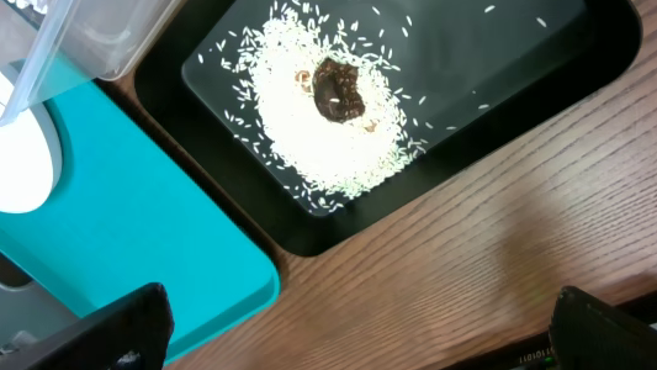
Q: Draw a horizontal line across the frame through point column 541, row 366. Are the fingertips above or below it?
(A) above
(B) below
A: (A) above
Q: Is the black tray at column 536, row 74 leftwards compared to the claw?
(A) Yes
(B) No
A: (B) No
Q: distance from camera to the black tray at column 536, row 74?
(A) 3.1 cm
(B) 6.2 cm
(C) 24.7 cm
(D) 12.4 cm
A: (C) 24.7 cm
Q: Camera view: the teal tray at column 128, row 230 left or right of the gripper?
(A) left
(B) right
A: (A) left
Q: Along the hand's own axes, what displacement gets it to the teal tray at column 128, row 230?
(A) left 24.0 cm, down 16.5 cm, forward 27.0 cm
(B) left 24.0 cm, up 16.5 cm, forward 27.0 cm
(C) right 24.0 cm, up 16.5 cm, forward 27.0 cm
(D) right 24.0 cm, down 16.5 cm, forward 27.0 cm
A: (A) left 24.0 cm, down 16.5 cm, forward 27.0 cm
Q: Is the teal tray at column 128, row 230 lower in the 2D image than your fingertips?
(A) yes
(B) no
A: (B) no
